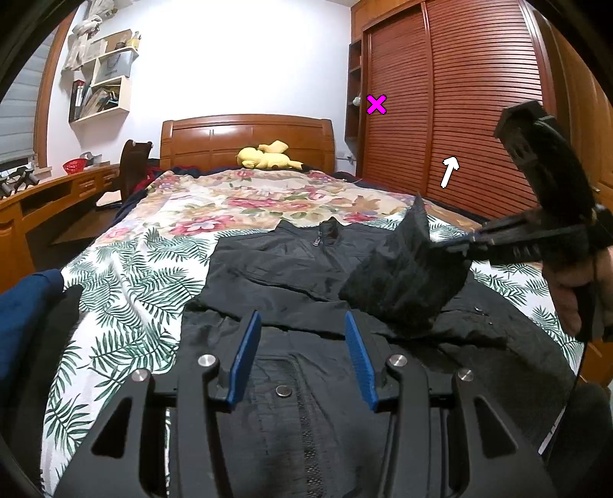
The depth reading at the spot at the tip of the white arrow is 92.4 cm.
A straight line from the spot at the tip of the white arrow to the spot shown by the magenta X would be 85.2 cm long.
